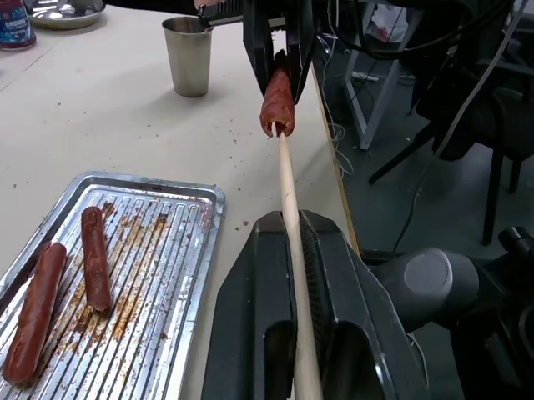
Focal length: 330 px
Input: The cup at (188, 39) — how wide is it in reality? Use centimeters.
Output: 5.2 centimeters.
Input: Tell me how long the cup at (188, 39) is, end to end. Use centimeters.
Output: 10.4 centimeters.
